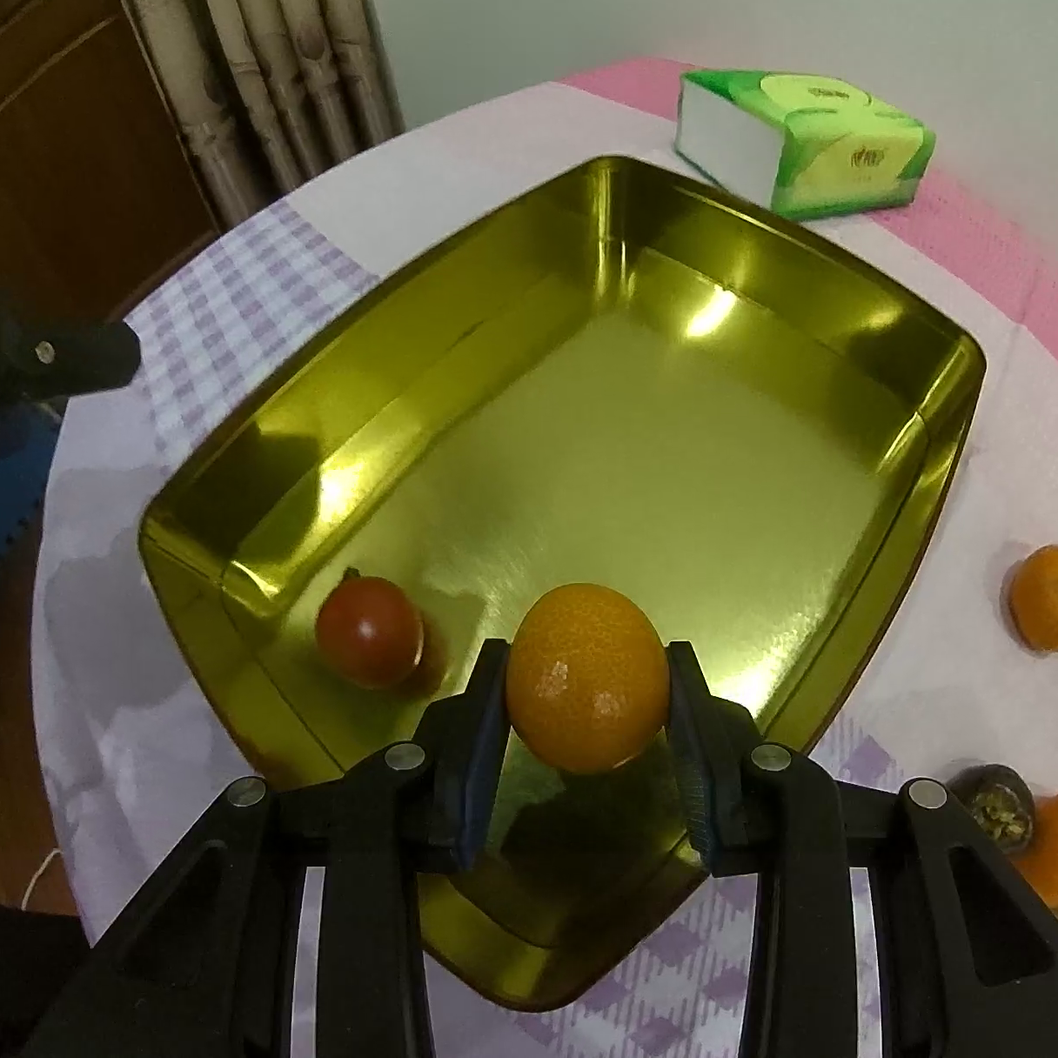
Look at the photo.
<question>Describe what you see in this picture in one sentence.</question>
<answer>My black gripper is holding a small orange fruit over a shiny gold tray that has a round red fruit in it, on a table covered with a pink, white and purple checked cloth, with more small items to the right and a green packet behind.</answer>
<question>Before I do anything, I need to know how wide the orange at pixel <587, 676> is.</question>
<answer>~3.1 cm</answer>
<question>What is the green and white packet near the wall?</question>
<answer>It looks like a pack of paper tissues.</answer>
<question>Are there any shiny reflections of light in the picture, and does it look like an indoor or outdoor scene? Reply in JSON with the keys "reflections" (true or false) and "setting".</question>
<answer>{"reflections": true, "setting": "indoor"}</answer>
